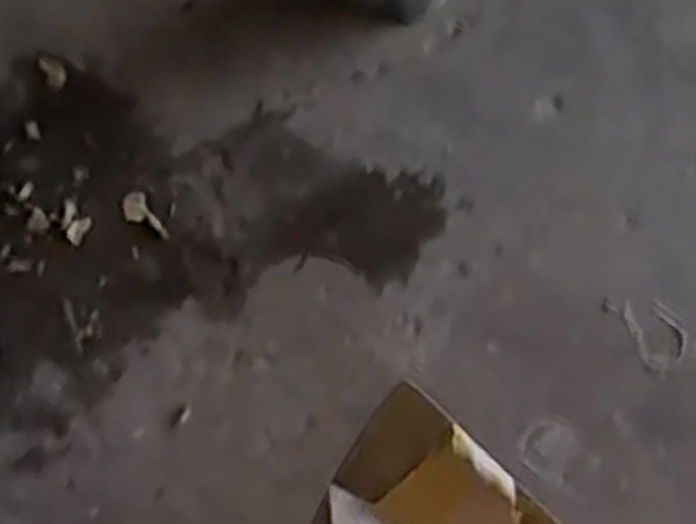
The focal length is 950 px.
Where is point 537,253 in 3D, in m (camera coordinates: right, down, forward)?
(0.350, -0.016, 1.754)

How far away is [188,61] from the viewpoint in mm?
1889

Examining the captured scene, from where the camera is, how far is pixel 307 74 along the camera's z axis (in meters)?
1.881

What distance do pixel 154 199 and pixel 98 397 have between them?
38.0 cm

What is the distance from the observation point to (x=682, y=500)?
154.9 cm

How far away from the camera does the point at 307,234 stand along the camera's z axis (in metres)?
1.768

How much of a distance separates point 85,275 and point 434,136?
683 mm

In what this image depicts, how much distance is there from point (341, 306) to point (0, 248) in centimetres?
60.7

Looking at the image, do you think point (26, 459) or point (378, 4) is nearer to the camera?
point (26, 459)

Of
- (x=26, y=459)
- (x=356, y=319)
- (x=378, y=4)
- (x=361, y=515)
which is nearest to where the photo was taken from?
(x=361, y=515)

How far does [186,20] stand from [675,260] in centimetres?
108.5

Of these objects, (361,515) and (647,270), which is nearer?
(361,515)

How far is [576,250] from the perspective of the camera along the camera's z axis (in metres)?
1.749

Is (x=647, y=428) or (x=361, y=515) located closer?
(x=361, y=515)

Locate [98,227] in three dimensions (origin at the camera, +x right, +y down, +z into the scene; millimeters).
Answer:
(-446, -64, 1747)

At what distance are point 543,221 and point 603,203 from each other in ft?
0.385

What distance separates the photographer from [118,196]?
5.812 feet

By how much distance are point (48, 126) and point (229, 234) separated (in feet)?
1.343

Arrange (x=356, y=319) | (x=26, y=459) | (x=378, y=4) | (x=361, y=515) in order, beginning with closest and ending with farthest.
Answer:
(x=361, y=515), (x=26, y=459), (x=356, y=319), (x=378, y=4)

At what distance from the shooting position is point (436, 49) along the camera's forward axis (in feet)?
6.051

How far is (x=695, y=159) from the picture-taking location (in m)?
1.802

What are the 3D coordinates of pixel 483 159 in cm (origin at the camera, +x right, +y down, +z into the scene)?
(25.9, -19.7, 180.5)

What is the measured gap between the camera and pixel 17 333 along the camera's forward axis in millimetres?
1654
